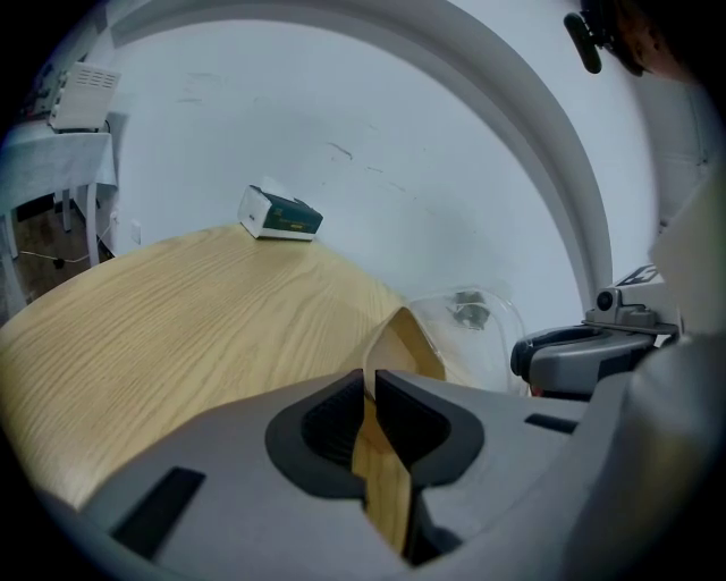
Input: What depth would a depth sensor at the camera report for point (305, 225)?
1. 17.6cm
2. 139.4cm
3. 35.1cm
4. 70.0cm
Output: 3
Input: So is point (237, 353) further from the camera than 17cm, would you say?
1. No
2. Yes
Output: 1
Input: checking depth order, point (478, 201) or point (267, 304) nearer the camera?
1. point (267, 304)
2. point (478, 201)
Output: 1
Input: What's the camera's distance to point (414, 222)?
1. 21.7cm
2. 45.6cm
3. 95.9cm
Output: 2
Input: what is distance of point (302, 157) to the camera
1. 17.2cm
2. 37.0cm
Output: 2
Input: how far away is point (496, 284) from the camera in this shot
1. 107.7cm
2. 211.7cm
3. 54.8cm
Output: 3
